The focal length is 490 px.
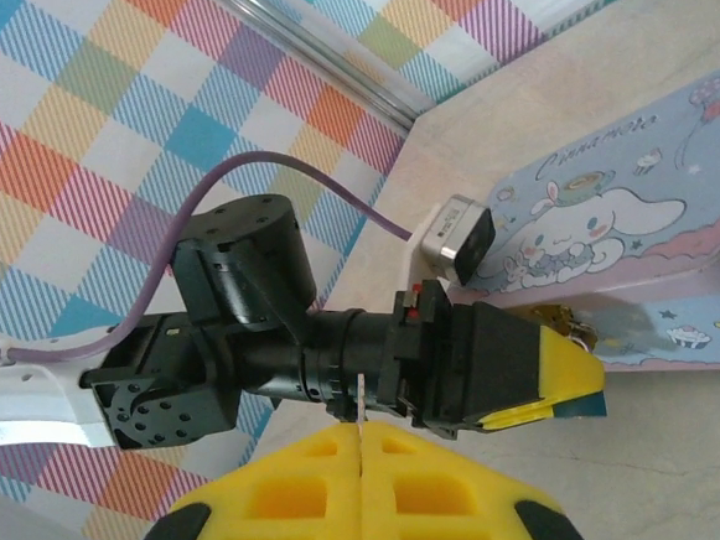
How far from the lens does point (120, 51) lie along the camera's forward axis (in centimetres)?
75.1

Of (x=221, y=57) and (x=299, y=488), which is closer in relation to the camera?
(x=299, y=488)

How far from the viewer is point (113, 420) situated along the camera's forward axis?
0.279 meters

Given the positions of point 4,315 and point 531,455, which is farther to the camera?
point 4,315

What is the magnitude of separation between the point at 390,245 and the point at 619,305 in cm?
47.1

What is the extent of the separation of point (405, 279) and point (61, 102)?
701mm

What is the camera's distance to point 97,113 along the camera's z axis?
2.412 feet

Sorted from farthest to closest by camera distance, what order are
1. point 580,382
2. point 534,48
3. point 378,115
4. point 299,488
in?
point 378,115 > point 534,48 > point 580,382 > point 299,488

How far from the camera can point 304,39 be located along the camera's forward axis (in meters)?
0.850

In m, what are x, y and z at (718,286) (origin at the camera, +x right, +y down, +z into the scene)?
(0.141, 0.007, 0.192)

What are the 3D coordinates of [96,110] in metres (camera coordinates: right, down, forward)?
(-0.406, -0.245, 0.734)

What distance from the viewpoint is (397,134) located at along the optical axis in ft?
3.134

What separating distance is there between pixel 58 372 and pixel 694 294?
1.053 feet

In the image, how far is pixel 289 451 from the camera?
0.079 m

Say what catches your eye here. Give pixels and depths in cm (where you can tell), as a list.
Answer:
- key (361,400)
- box (631,232): 22.8 cm
- table (705,488): 22.8 cm
- padlock (569,326): 25.2 cm

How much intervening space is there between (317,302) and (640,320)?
681mm

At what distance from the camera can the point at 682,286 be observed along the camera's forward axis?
19.9cm

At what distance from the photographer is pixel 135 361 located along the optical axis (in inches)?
10.98
